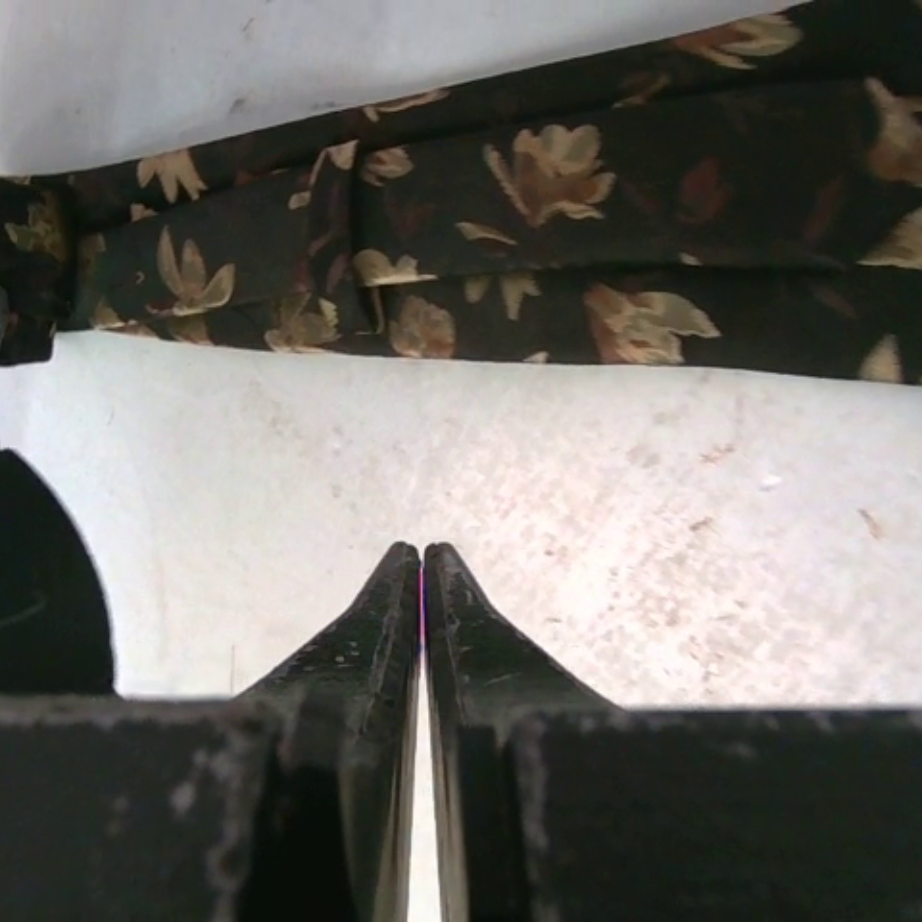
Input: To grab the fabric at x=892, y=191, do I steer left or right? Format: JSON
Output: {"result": "right"}
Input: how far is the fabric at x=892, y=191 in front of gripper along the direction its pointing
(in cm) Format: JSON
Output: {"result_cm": 5.6}
